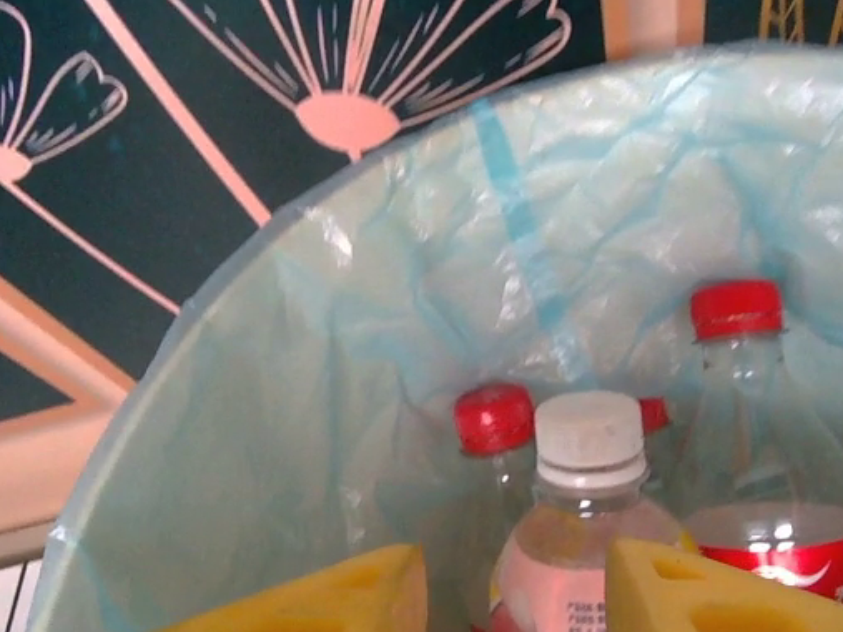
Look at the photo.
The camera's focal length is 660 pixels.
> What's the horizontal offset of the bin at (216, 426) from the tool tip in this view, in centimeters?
left by 7.4
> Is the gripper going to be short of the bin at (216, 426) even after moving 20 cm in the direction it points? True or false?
false
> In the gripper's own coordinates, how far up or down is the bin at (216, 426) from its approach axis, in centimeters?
down by 2.4
